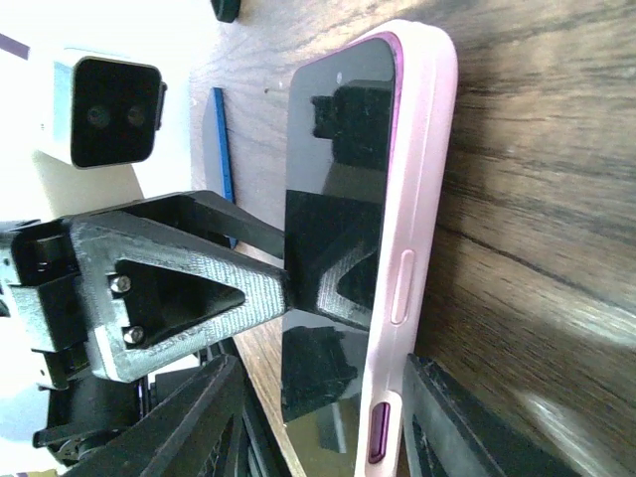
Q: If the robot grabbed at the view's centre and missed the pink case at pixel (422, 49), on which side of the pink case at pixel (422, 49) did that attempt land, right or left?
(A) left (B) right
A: A
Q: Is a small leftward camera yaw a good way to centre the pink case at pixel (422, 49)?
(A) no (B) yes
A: A
